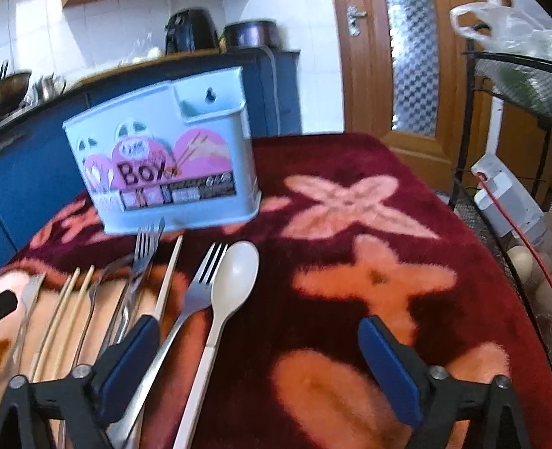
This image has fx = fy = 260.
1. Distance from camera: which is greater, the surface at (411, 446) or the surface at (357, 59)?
The surface at (357, 59) is farther.
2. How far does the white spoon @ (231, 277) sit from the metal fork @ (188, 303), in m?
The distance is about 0.033 metres.
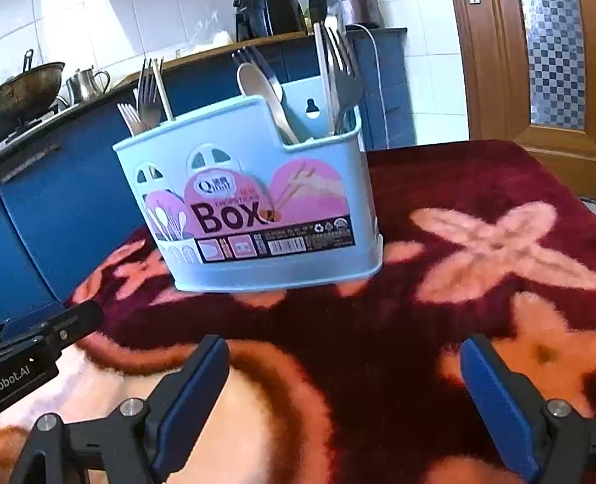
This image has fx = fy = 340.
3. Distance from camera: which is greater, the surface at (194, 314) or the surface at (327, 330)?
The surface at (194, 314) is farther.
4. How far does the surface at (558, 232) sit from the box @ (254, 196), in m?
The distance is about 0.240 metres.
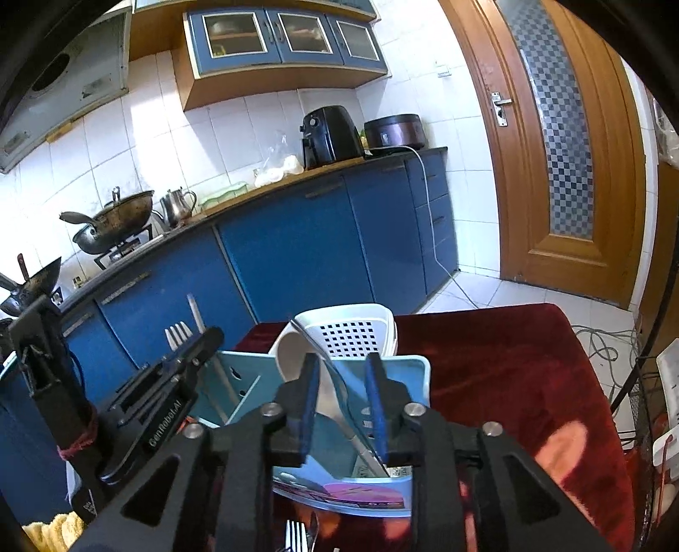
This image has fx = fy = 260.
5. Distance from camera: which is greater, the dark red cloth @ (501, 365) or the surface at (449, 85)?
The surface at (449, 85) is farther.
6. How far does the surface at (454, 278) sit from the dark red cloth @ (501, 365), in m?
The distance is about 1.360 metres.
